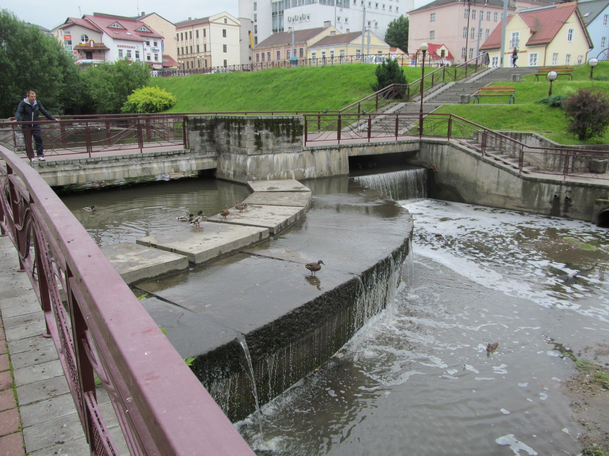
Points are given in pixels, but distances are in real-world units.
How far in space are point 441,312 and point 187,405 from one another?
21.8ft

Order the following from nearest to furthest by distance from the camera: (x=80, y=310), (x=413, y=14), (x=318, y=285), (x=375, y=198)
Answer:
(x=80, y=310) < (x=318, y=285) < (x=375, y=198) < (x=413, y=14)

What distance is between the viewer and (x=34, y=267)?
3410 mm

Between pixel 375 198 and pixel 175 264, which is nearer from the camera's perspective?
pixel 175 264

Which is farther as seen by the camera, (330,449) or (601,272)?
(601,272)

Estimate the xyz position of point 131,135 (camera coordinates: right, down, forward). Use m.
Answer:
(-7.36, -3.96, 19.34)

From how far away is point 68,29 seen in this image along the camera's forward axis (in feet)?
229

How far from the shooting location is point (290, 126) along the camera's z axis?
11.7m

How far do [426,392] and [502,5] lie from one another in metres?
72.7

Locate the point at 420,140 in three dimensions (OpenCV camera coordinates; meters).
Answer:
(4.12, -3.10, 16.08)

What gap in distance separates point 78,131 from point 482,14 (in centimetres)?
6207

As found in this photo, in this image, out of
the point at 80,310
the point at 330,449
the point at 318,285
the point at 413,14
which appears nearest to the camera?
the point at 80,310

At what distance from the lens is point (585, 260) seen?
953 cm

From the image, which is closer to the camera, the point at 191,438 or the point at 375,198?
the point at 191,438

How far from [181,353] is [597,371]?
16.6 feet

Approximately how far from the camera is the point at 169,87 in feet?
165

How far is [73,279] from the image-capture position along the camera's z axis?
150 centimetres

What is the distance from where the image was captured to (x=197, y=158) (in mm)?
12062

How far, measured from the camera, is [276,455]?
4.03 metres

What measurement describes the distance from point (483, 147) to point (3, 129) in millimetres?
13573

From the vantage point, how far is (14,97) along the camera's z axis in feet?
113

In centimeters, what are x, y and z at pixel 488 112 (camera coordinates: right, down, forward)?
(836, -526, 2059)

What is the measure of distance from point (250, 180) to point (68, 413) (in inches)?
367
